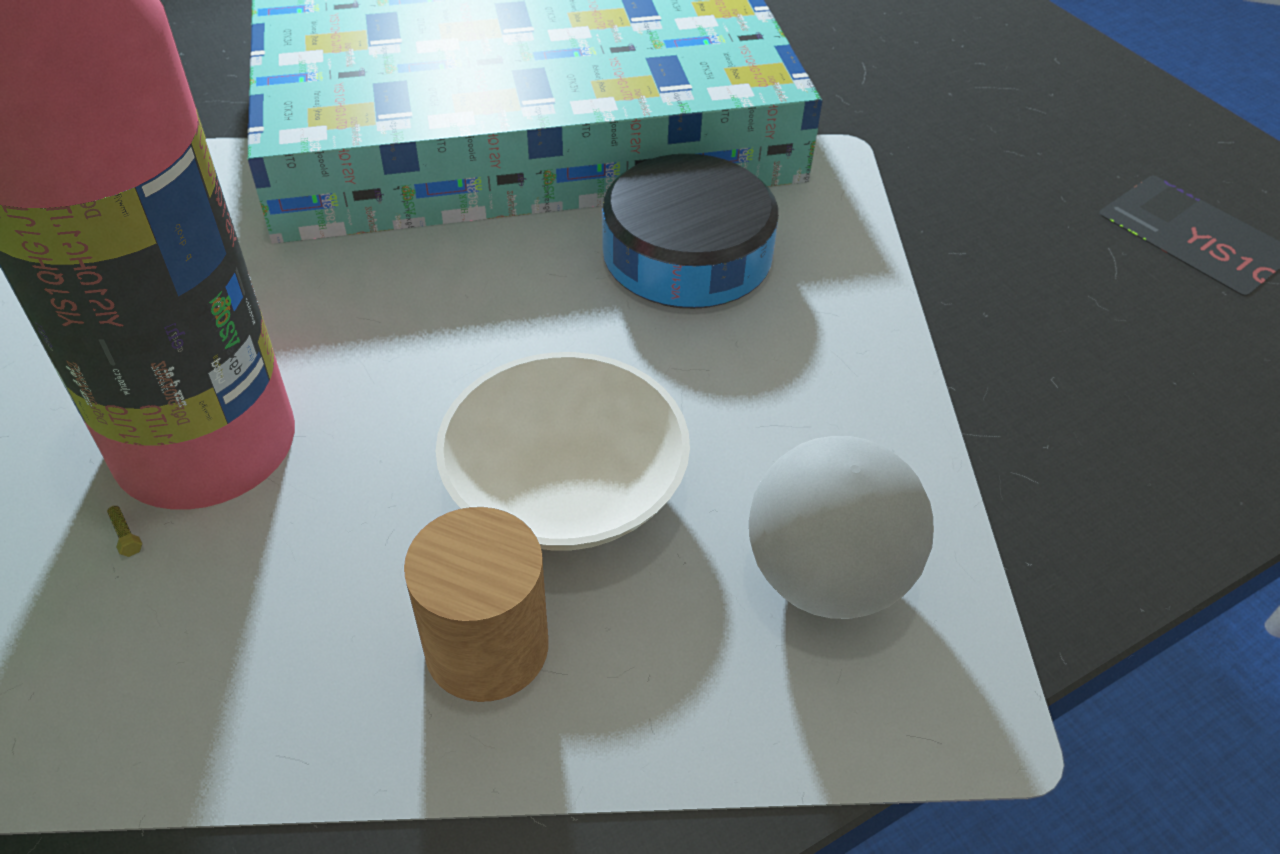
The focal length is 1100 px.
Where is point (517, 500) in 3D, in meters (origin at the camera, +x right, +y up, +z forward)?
(-0.050, -0.030, 0.443)

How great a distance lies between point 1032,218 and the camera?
58.2cm

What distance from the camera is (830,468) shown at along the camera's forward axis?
37.8 centimetres

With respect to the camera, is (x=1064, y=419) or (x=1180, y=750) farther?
(x=1180, y=750)

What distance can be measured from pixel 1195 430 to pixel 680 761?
0.28 m

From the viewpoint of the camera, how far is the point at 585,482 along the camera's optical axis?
17.72 inches

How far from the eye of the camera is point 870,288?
54.0cm

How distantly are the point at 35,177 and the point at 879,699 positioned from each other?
32.2 cm

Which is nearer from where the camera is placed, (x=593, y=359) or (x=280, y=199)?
(x=593, y=359)

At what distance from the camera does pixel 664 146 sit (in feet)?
1.83

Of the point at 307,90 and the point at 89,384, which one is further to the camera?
the point at 307,90

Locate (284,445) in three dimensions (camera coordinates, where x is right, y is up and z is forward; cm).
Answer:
(-14.9, -0.8, 45.8)

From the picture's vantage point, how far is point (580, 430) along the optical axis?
467mm

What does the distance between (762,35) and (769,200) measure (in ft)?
0.41

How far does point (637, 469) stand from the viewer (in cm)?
45.2

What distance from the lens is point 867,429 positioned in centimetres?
47.8

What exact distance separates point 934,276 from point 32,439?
0.42 m
